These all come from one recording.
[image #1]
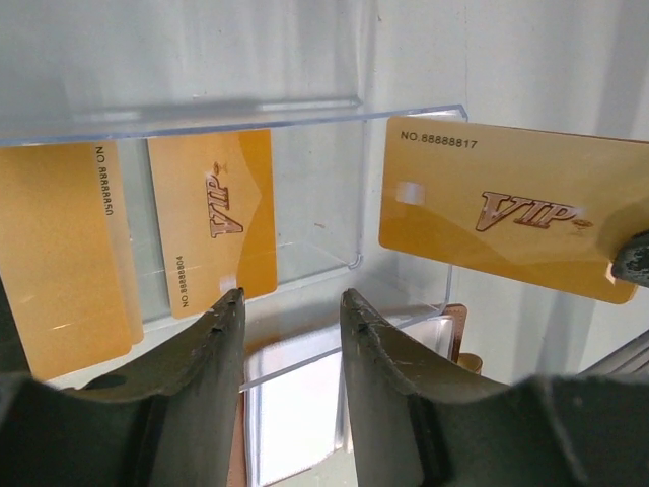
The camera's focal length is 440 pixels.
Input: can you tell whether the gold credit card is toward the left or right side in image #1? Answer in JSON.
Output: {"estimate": "right"}
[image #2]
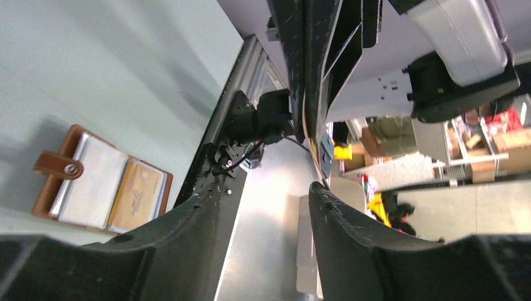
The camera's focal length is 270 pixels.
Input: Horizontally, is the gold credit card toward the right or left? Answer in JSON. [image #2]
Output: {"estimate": "left"}
